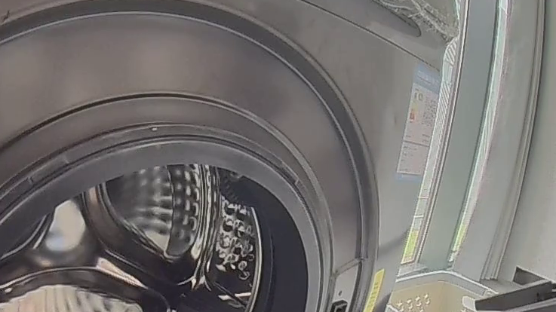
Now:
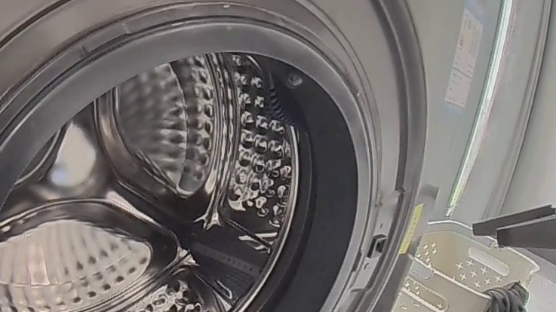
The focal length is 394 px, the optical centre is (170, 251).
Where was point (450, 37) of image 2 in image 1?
[400, 115]
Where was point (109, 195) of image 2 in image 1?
[99, 262]
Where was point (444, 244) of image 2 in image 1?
[438, 295]
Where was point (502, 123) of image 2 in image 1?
[500, 167]
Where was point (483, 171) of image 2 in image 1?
[482, 216]
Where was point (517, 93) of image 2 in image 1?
[512, 137]
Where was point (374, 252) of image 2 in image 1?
out of view
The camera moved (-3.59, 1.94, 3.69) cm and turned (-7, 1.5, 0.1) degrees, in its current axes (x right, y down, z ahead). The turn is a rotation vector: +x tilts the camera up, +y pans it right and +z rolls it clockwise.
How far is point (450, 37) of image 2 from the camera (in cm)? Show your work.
Match in image 1: (400, 115)
Lens distortion: too large to triangulate
Depth by eye ≈ 25.4 cm
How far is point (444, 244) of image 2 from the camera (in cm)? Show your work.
Match in image 1: (438, 295)
Lens distortion: too large to triangulate
Depth by eye ≈ 85.9 cm
